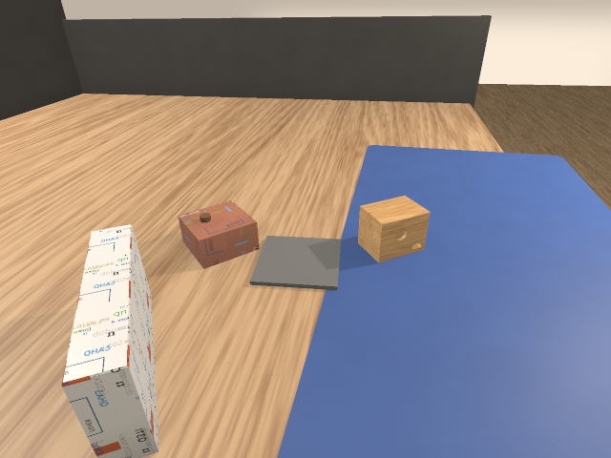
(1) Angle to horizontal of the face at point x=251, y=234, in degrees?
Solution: 90 deg
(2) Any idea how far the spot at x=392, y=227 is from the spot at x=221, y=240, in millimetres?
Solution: 185 mm
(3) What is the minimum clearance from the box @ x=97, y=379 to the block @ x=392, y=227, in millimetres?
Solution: 236 mm
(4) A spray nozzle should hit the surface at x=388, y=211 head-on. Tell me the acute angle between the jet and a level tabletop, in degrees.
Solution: 90 deg
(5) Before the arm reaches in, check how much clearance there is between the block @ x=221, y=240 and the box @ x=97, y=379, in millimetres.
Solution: 62 mm
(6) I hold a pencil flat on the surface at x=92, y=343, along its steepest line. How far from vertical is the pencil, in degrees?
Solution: 90 deg
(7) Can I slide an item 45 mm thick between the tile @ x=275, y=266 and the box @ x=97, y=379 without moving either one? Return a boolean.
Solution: true
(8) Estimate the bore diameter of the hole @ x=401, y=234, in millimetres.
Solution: 15 mm
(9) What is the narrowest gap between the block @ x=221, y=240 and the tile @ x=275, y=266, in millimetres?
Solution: 5 mm
